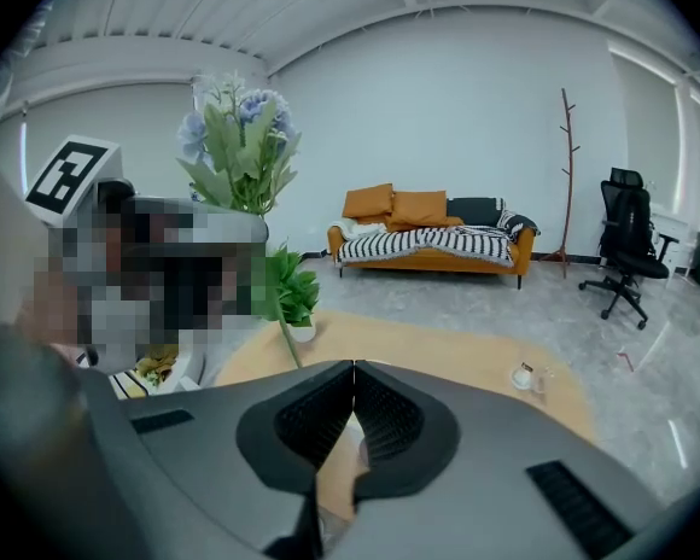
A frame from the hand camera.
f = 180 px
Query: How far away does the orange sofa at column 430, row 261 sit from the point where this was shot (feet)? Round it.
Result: 4
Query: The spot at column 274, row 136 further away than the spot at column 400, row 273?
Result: no
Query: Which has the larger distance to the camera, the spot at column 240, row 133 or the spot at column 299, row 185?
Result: spot at column 299, row 185
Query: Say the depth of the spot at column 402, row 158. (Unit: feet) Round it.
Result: 5
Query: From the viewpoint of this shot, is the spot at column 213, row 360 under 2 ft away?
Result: no
